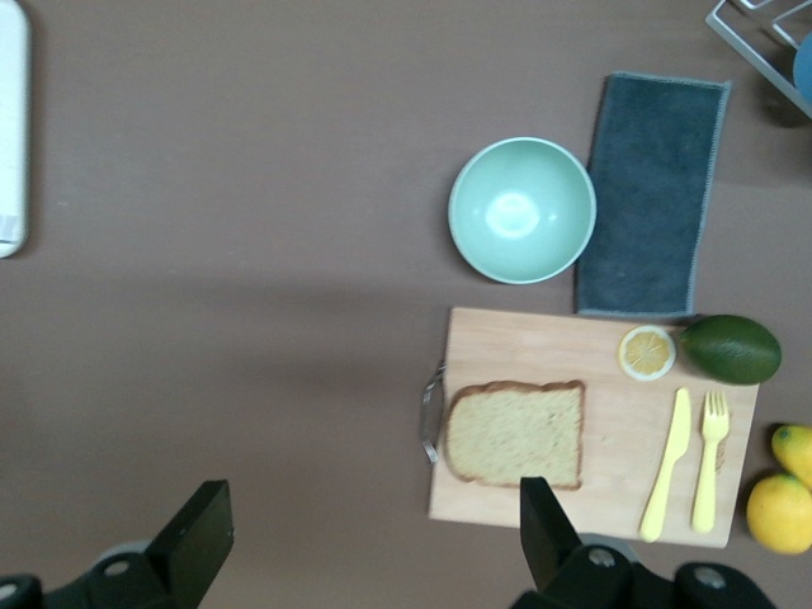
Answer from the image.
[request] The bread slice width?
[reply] Approx. 5.6 in.
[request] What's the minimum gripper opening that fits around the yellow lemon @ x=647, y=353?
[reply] Approx. 2.3 in.
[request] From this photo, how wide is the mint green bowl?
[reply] Approx. 5.3 in.
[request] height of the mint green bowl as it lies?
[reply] Approx. 1.6 in.
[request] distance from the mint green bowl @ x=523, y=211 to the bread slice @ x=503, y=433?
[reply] Approx. 9.0 in.
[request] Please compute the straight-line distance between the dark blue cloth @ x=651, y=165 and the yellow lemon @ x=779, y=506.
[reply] Approx. 14.6 in.
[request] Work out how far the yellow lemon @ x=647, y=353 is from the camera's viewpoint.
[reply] Approx. 20.0 in.
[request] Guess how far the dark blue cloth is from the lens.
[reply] Approx. 19.2 in.
